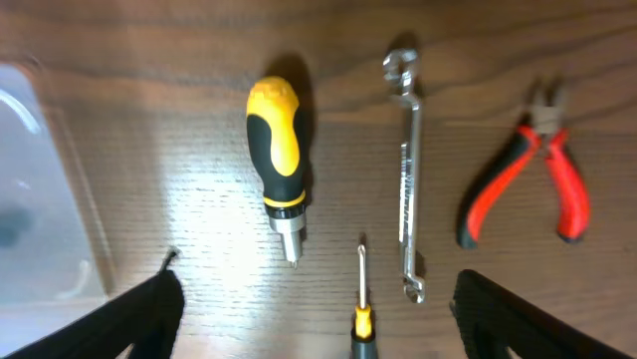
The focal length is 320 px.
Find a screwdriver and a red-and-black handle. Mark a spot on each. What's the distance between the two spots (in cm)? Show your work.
Screwdriver: at (275, 121), depth ≈ 15.6 cm
Red-and-black handle: at (521, 150), depth ≈ 18.5 cm
Difference across the image ≈ 13.8 cm
Depth difference = 18.5 - 15.6 = 2.9 cm
Total distance = √(difference across the image² + depth difference²) = √(13.8² + 2.9²) = 14.1 cm
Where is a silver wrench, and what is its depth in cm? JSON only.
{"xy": [401, 60], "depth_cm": 17.3}
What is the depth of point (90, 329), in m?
0.061
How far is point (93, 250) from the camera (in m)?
0.215
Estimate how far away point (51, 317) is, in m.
0.235
